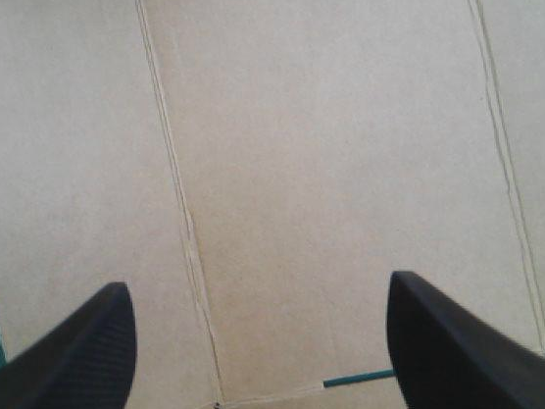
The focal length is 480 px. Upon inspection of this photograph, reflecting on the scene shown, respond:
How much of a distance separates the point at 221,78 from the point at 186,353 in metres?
0.155

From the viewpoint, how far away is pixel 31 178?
0.236 metres

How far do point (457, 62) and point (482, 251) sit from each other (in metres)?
0.103

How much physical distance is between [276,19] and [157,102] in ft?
0.266

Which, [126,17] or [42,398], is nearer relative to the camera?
[42,398]

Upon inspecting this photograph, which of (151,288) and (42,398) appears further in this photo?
(151,288)

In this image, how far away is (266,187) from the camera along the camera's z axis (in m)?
0.271

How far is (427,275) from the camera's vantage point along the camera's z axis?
27.1cm

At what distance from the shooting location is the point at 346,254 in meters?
0.272

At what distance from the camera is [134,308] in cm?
26.8

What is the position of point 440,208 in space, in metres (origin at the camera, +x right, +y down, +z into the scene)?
(0.091, 0.002, 0.269)

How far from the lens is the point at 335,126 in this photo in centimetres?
26.7

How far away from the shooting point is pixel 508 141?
26.5 centimetres

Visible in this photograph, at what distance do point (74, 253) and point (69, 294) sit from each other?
0.021 metres

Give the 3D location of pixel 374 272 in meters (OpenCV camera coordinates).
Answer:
(0.056, 0.037, 0.272)

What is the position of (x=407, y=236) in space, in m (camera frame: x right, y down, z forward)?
(0.074, 0.018, 0.270)

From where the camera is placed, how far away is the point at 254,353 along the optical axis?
0.910 ft

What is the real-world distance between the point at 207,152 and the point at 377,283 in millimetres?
119

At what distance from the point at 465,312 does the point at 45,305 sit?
8.18 inches

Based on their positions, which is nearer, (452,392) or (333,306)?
(452,392)

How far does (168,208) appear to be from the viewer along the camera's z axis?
0.272 metres
